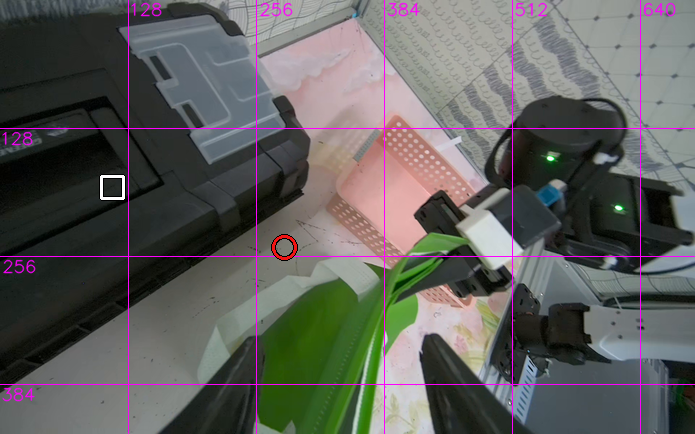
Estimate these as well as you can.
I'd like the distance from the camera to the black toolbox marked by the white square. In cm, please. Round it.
The black toolbox marked by the white square sits 17 cm from the camera.

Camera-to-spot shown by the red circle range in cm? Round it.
From the lens, the spot shown by the red circle is about 39 cm away.

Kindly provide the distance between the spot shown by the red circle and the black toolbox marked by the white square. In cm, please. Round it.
Taking depth into account, the spot shown by the red circle and the black toolbox marked by the white square are 24 cm apart.

